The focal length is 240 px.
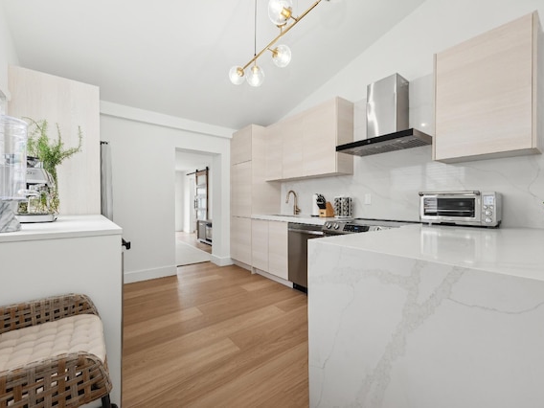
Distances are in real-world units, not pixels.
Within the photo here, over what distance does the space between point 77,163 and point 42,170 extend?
2.11ft

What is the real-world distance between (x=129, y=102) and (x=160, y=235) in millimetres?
1825

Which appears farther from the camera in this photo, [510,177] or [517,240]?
[510,177]

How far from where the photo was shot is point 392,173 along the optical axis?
2.73 metres

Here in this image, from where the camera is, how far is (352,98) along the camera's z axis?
311 centimetres

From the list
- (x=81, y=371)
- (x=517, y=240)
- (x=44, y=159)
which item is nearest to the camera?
(x=81, y=371)

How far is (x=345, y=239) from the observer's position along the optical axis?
3.83 ft

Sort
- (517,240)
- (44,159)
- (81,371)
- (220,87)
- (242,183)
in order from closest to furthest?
(81,371) < (517,240) < (44,159) < (220,87) < (242,183)

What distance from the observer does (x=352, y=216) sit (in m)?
3.06

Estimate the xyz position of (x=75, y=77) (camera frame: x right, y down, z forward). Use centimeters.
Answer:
(-216, -139, 259)

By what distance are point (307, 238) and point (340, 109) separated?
1.54m

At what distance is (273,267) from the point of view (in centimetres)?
327

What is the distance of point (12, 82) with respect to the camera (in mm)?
1900

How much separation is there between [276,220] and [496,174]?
7.12 ft

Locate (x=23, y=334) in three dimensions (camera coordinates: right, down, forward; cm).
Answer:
(-83, 44, 79)

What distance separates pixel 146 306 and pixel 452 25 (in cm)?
404

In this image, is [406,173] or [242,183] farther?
[242,183]

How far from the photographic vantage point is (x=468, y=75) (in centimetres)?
187

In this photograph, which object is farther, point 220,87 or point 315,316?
point 220,87

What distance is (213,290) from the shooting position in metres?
2.96

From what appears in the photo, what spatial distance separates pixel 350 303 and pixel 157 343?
63.0 inches

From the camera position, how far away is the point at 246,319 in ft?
7.38

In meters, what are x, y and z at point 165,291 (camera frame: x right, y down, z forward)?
(-1.29, 1.06, 2.90)
